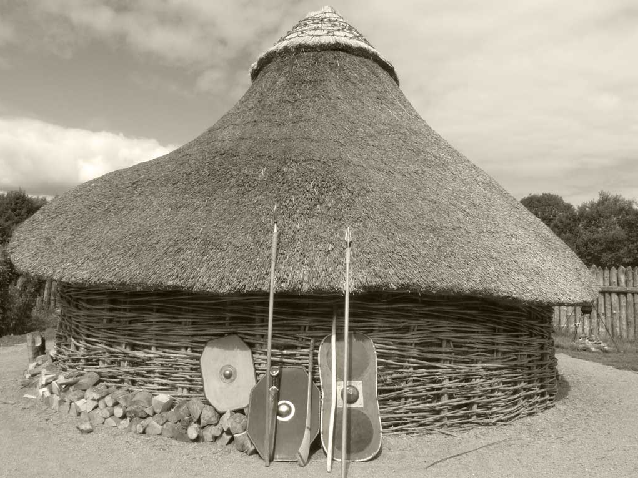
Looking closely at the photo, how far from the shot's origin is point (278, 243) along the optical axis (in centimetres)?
527

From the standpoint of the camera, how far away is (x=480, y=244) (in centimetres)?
592

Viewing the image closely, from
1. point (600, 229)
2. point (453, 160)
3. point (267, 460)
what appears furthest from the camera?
point (600, 229)

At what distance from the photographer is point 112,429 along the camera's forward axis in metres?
5.57

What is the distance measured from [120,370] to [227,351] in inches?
62.3

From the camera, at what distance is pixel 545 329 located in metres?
6.90

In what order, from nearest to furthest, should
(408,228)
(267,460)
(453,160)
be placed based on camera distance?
(267,460), (408,228), (453,160)

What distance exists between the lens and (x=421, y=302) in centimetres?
563

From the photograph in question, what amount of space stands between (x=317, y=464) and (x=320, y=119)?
17.1ft

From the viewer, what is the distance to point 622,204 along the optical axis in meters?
27.4

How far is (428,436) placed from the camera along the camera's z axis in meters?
5.55

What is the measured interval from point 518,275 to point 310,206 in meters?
2.67

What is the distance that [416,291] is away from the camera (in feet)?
16.6

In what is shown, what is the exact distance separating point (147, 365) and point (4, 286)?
25.7 ft

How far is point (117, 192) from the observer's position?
7.22 metres

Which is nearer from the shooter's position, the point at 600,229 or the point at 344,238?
the point at 344,238

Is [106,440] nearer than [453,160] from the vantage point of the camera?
Yes

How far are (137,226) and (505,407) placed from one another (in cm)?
536

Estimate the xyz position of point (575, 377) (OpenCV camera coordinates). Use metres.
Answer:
(4.81, 2.59, 8.74)

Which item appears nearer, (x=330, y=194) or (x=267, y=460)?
(x=267, y=460)

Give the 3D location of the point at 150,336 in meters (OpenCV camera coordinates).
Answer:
(-2.10, 1.21, 5.94)

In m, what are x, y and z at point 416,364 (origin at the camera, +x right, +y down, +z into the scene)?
(1.16, 1.50, 5.61)

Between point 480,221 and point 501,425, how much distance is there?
8.74 ft
